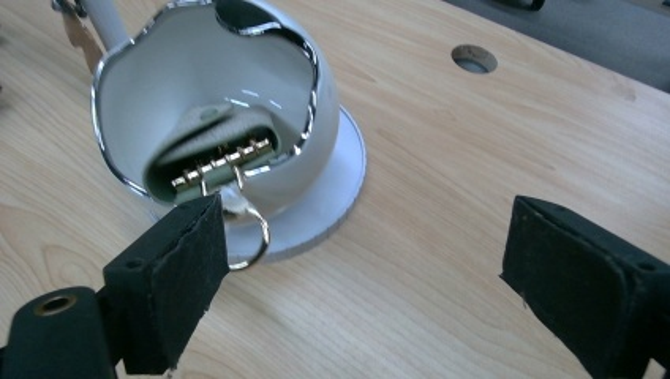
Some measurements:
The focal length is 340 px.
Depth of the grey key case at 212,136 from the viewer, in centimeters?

15.8

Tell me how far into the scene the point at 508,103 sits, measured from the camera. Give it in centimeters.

32.8

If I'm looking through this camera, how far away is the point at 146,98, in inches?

8.6

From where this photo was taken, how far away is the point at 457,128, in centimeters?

30.4

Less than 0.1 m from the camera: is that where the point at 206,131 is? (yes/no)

no

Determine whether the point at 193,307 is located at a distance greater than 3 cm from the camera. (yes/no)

yes

